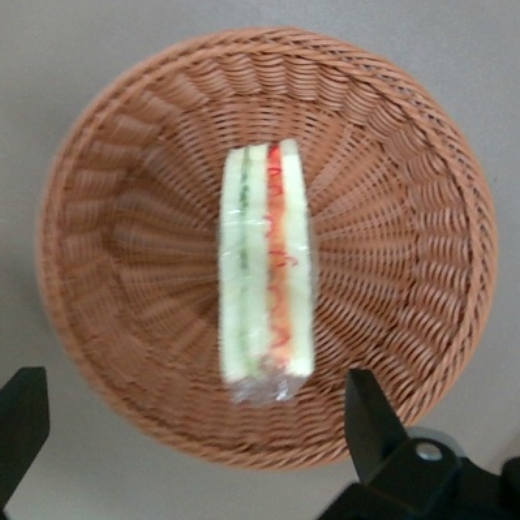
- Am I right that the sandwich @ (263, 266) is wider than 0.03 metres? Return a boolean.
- True
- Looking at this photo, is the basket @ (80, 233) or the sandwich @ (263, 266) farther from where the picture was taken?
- The basket is further away.
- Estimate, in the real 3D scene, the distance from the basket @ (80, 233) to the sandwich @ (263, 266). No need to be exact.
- Around 6 inches.
